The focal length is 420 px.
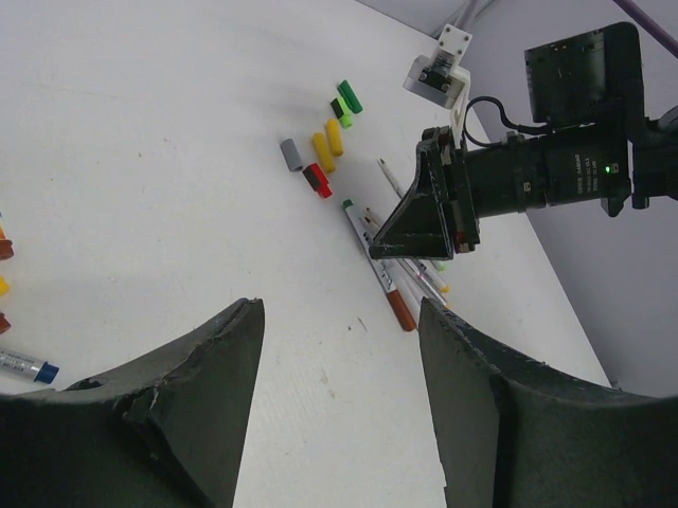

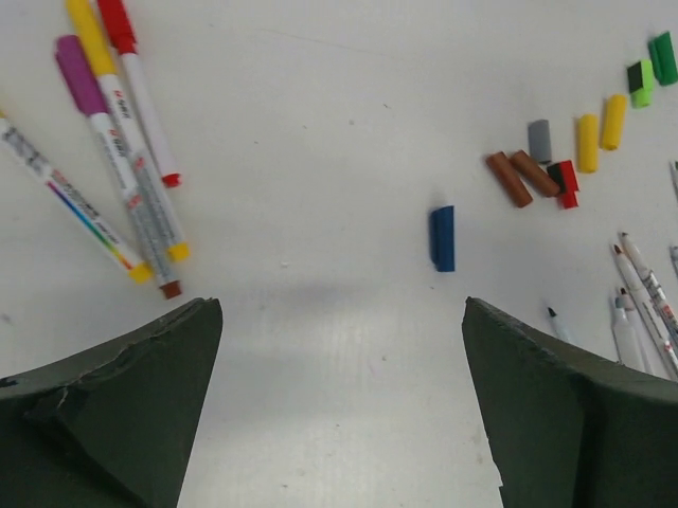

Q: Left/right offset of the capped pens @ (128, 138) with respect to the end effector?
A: left by 0.108 m
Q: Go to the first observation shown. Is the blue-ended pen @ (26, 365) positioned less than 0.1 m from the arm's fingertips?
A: no
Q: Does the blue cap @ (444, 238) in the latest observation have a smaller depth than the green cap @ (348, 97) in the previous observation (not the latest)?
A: yes
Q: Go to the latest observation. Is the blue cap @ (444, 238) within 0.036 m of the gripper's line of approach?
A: no
